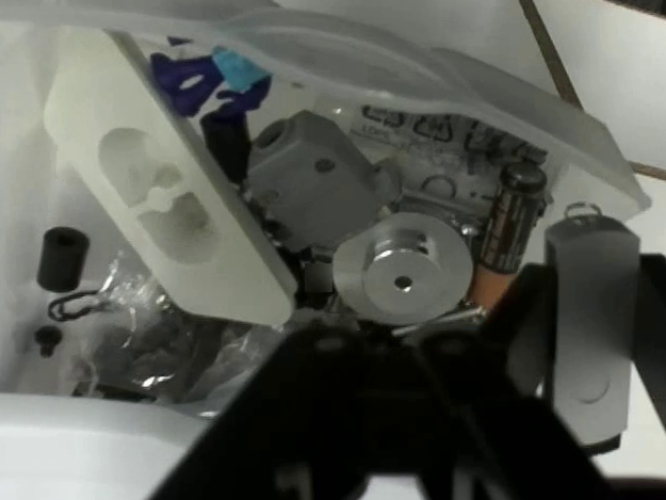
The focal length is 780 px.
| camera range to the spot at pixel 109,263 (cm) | 25.0 |
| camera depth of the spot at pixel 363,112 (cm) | 21.8 |
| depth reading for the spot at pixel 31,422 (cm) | 22.4 |
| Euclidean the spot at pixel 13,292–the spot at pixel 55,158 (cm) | 4.1 |
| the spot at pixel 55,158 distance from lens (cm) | 23.6 |
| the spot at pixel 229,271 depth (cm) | 22.5 |
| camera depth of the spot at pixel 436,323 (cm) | 25.3 |
